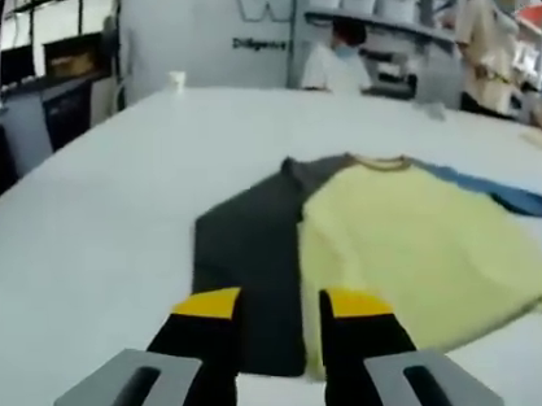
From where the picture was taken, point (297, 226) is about 0.321 m away.
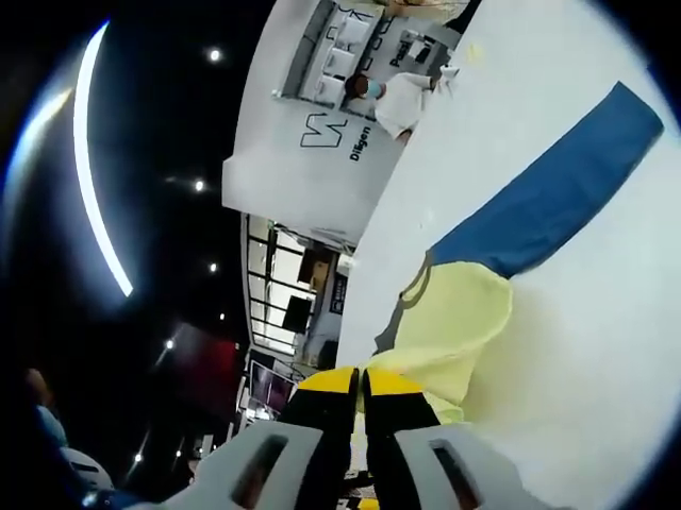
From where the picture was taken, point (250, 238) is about 4.046 m away.
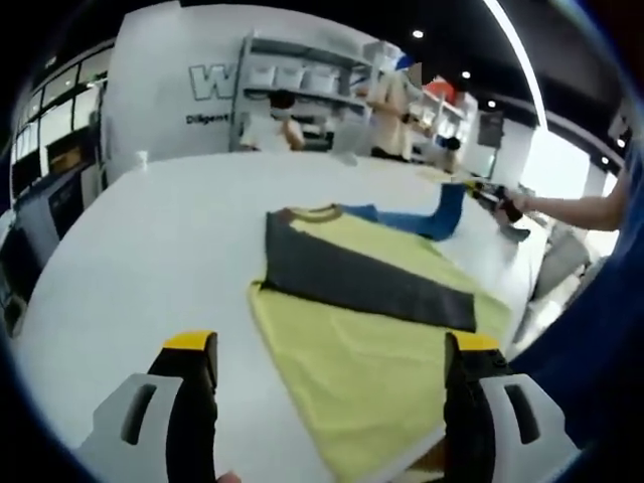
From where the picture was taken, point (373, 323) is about 0.239 m away.
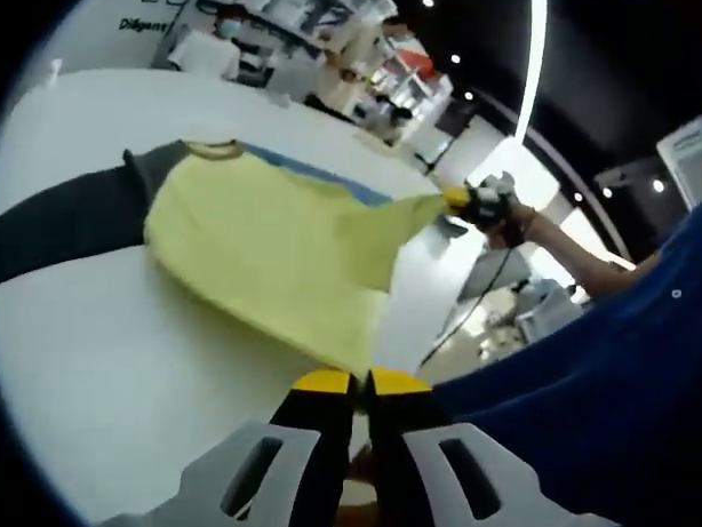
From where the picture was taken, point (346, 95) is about 1.275 m away.
